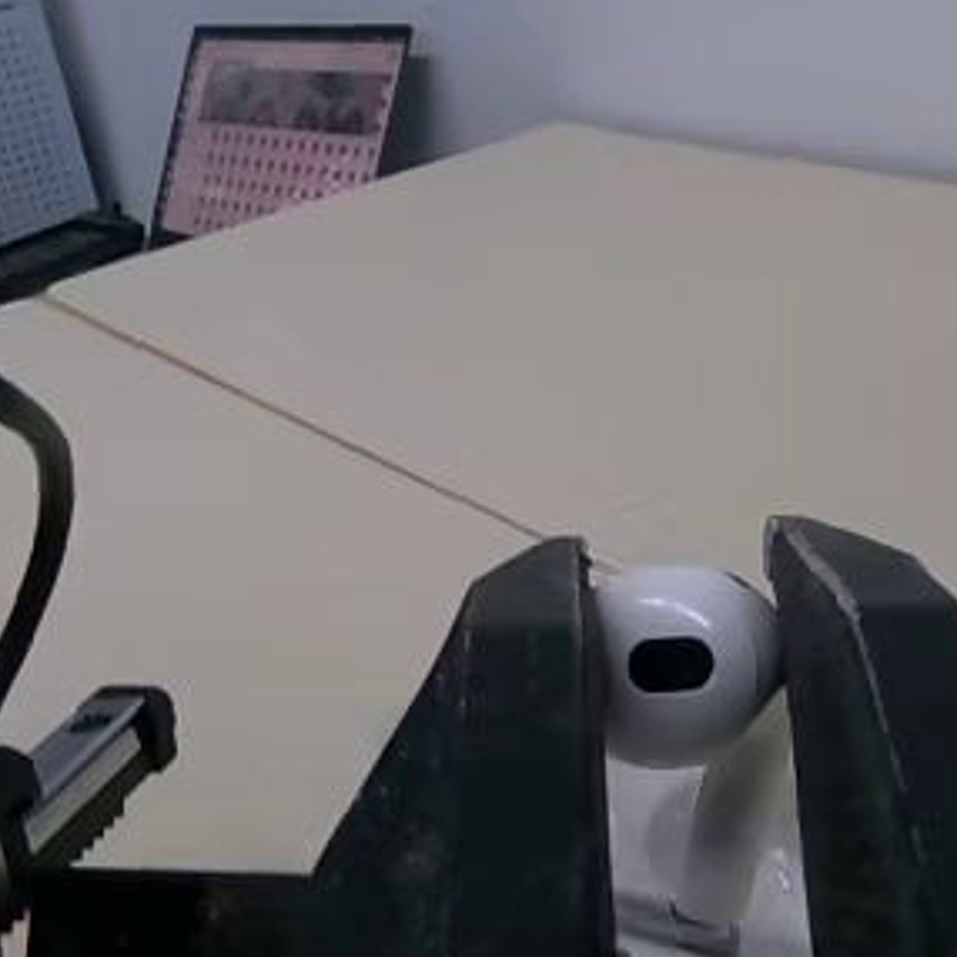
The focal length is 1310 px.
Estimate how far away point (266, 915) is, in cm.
14.5
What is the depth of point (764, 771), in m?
0.109
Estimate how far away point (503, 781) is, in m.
0.067
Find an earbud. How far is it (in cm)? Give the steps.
Position in the image: (690, 637)
Edge pixels: (683, 567), (698, 761)
Size in pixels = sqrt((698 - 683)^2 + (761 - 567)^2) = 195 px
Actual size: about 1.4 cm
Depth = focal length * actual size / size in pixels = 1310 * 1.4 / 195 = 9.4 cm
